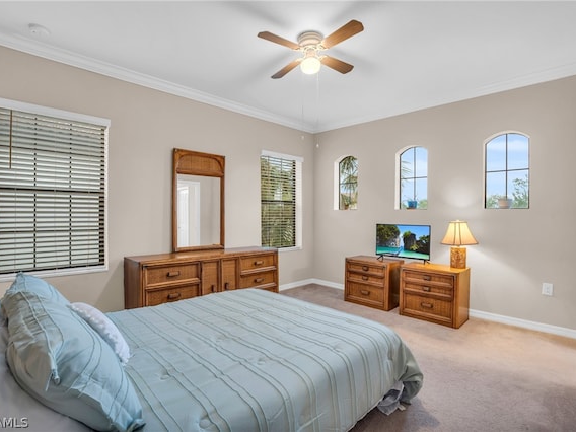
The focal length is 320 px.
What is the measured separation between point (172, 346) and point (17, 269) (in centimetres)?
225

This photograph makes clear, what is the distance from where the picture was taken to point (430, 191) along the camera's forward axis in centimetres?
441

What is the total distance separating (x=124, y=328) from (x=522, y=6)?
3.56 meters

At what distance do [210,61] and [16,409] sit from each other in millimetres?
3186

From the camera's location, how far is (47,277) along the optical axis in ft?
9.77

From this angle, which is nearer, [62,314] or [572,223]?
[62,314]

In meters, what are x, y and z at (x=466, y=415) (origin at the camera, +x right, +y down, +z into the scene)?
(1.14, 1.27, 2.06)

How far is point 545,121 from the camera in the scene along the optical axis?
3.54m

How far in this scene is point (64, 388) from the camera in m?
0.88

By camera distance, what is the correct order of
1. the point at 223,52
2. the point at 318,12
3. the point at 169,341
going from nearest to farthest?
1. the point at 169,341
2. the point at 318,12
3. the point at 223,52

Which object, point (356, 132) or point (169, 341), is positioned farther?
point (356, 132)

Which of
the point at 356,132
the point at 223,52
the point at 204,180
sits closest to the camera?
the point at 223,52

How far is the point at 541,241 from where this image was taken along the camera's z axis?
3.57 meters

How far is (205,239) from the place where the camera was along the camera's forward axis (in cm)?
419

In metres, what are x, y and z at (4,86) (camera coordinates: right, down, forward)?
(-2.51, -1.15, 2.77)

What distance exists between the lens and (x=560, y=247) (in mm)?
3460

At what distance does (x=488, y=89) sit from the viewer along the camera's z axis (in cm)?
386

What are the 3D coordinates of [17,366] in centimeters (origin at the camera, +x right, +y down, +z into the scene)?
(-77, 43, 89)

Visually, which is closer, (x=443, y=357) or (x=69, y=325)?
(x=69, y=325)

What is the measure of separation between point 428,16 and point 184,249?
342 cm

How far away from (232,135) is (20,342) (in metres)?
3.91

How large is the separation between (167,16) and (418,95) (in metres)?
3.14

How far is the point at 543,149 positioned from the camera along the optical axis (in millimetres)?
3560
